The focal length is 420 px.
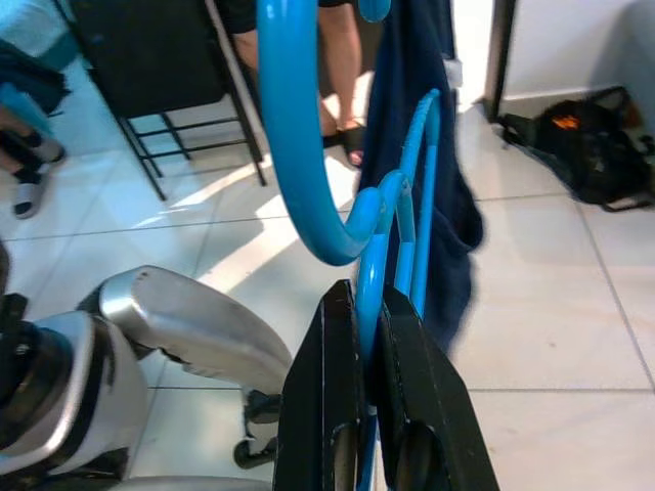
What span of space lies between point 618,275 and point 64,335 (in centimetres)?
105.0

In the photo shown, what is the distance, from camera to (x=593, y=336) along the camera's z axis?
2.880 ft

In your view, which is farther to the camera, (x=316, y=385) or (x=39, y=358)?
(x=39, y=358)

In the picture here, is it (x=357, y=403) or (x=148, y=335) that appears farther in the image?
(x=148, y=335)

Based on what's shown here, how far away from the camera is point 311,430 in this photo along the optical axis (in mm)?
64

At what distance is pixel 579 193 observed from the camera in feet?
3.53

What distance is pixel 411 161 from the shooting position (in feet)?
0.45

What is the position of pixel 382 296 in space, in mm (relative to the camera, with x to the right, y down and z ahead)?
(11, 12, 88)

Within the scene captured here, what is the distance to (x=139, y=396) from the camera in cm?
35.4

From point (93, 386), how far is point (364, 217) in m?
0.30

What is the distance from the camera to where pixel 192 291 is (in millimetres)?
435

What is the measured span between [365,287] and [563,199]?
1.17 meters

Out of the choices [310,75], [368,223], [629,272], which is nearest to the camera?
[310,75]

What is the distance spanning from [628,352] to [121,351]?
3.116 feet

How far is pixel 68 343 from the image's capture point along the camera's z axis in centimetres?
29.9

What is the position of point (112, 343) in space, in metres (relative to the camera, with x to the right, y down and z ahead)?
(-0.172, 0.083, 0.329)

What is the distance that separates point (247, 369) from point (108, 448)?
0.20 meters

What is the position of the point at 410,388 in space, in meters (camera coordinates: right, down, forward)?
(0.014, 0.024, 0.068)

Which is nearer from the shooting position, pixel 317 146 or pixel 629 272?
pixel 317 146

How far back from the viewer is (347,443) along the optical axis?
0.210 feet

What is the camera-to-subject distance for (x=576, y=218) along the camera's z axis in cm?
103.3

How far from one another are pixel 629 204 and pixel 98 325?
1.15m

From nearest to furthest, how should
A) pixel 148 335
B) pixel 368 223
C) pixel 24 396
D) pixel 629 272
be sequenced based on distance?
pixel 368 223
pixel 24 396
pixel 148 335
pixel 629 272
